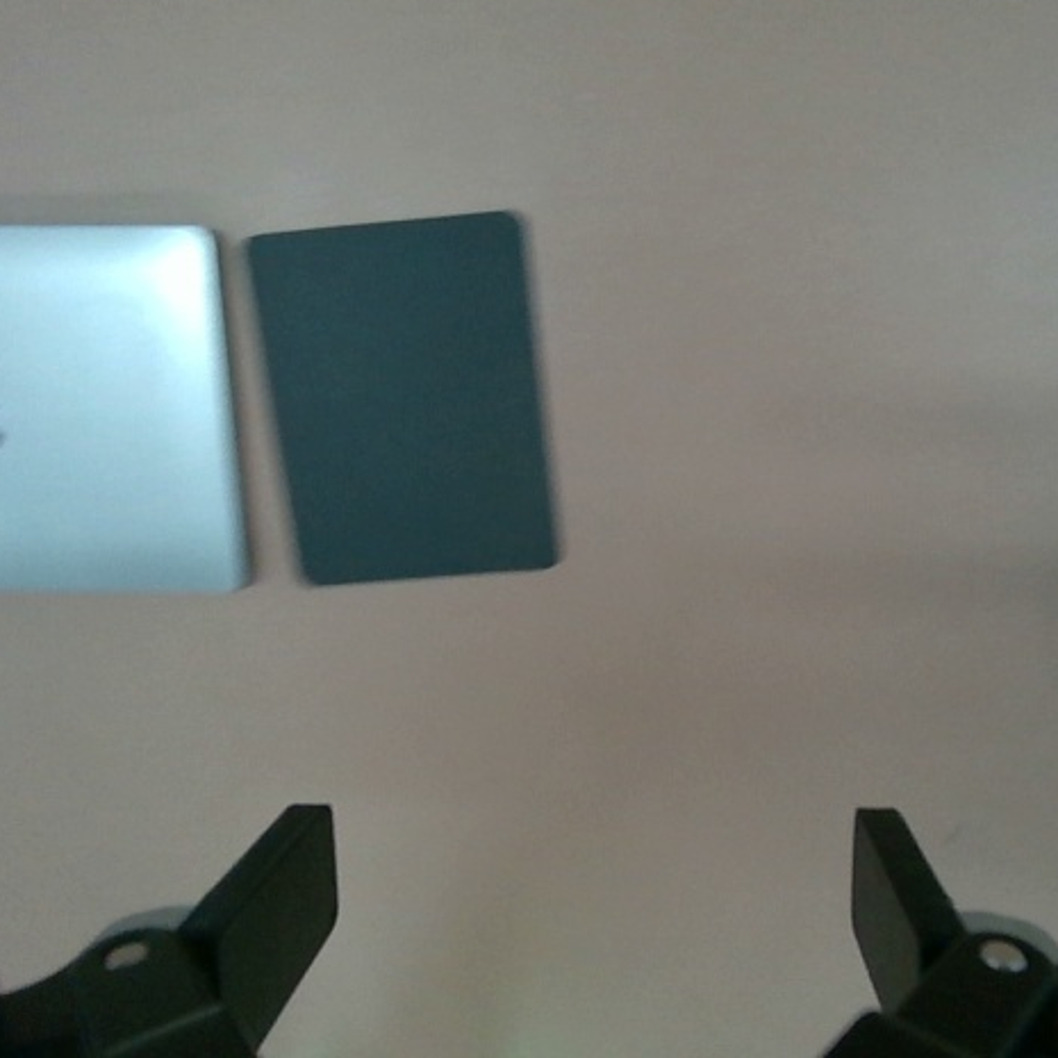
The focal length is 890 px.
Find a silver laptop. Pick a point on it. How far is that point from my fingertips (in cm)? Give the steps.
Where the fingertips would meet: at (593, 855), depth: about 16.4 cm
Silver laptop: at (73, 392), depth: about 50.5 cm
Forward = object depth - fingertip depth = 50.5 - 16.4 = 34.1 cm
Right of the fingertips: about -32.1 cm
Down from the fingertips: about -13.7 cm
Distance = sqrt(forward^2 + right^2 + down^2) = sqrt(34.1^2 + (-32.1)^2 + (-13.7)^2) = 48.8 cm
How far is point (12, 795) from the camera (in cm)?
57.2
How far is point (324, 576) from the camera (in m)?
0.539
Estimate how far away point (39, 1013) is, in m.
0.101
